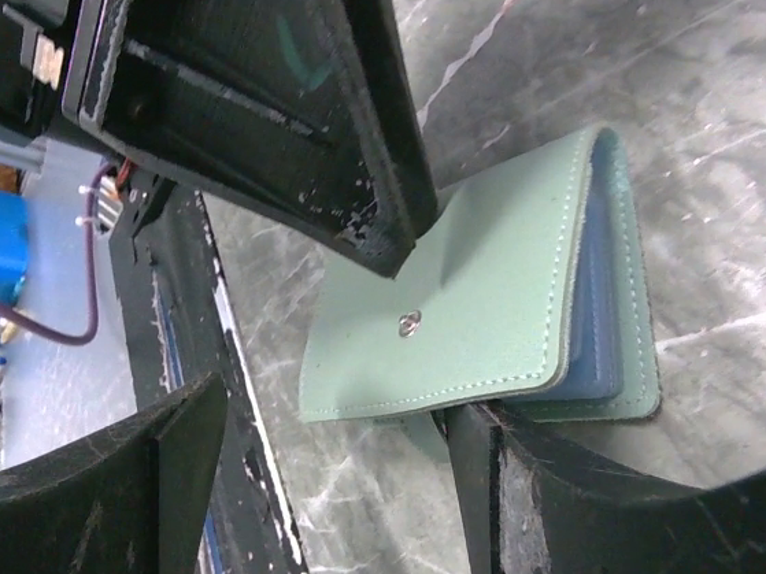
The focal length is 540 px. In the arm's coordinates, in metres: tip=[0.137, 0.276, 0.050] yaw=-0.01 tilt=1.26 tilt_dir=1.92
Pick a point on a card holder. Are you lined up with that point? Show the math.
Card holder: at (520, 302)
Going straight down, the gripper lands at: (367, 381)
Error right in the picture ≈ 0.052 m
Error up in the picture ≈ 0.014 m
Picture right, in the arm's axes = (cos(yaw), sin(yaw)) = (cos(-0.01), sin(-0.01)) = (1.000, -0.010)
Picture up, in the arm's axes = (-sin(yaw), cos(yaw)) = (0.010, 1.000)
Move = error right × picture right + error up × picture up = 0.052 × (1.000, -0.010) + 0.014 × (0.010, 1.000) = (0.052, 0.013) m
New position = tip + move = (0.137, 0.276) + (0.052, 0.013) = (0.189, 0.289) m
Distance to move = √(0.052² + 0.013²) = 0.054 m
Lined up (within 0.02 m)? 0.054 ≥ 0.02, so no
